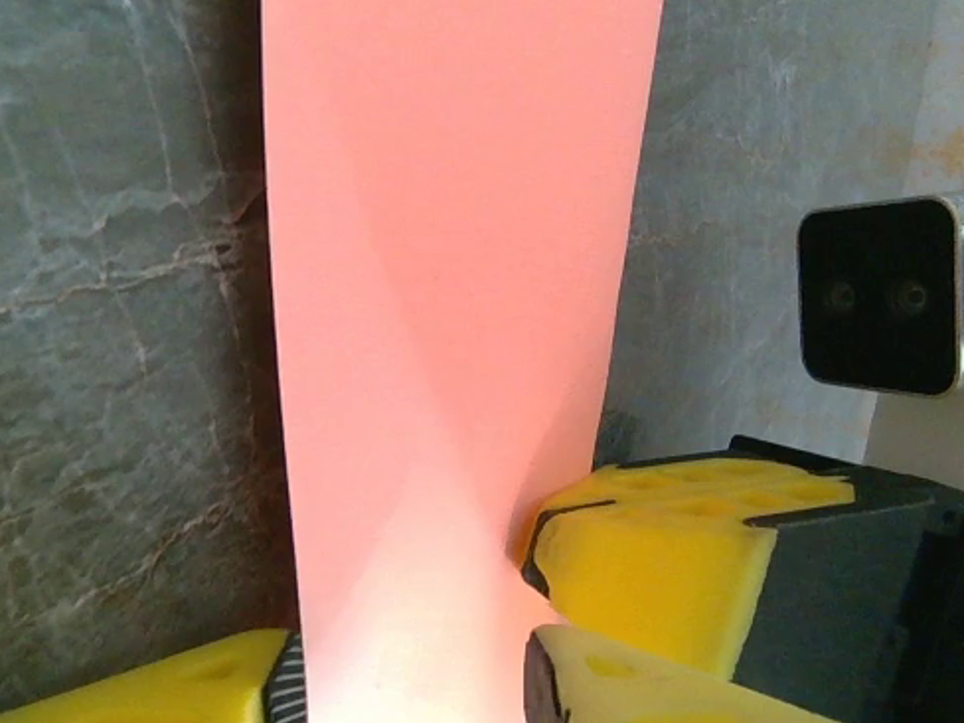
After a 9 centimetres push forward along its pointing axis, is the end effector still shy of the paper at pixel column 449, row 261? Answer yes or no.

No.

